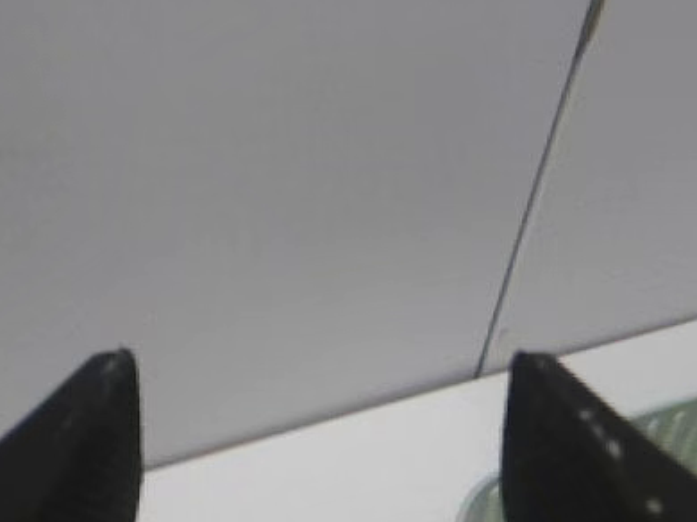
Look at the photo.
depth order the spot at pixel [138, 63] vs the spot at pixel [445, 74] - farther: The spot at pixel [445, 74].
camera range to the spot at pixel [22, 74]: 24 cm.
camera depth of the spot at pixel [692, 270]: 46 cm.
the spot at pixel [547, 102] camera range: 34 cm.
the spot at pixel [293, 420] depth: 40 cm.
distance from camera to the spot at pixel [159, 213]: 29 cm.
the spot at pixel [138, 63] distance from the spot at pixel [159, 213]: 6 cm.
